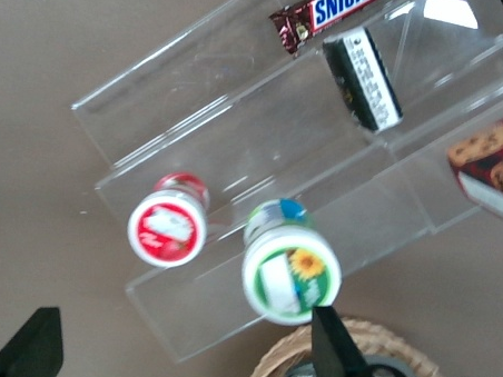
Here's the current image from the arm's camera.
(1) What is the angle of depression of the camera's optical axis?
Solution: 75°
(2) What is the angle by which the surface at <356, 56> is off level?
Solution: 3°
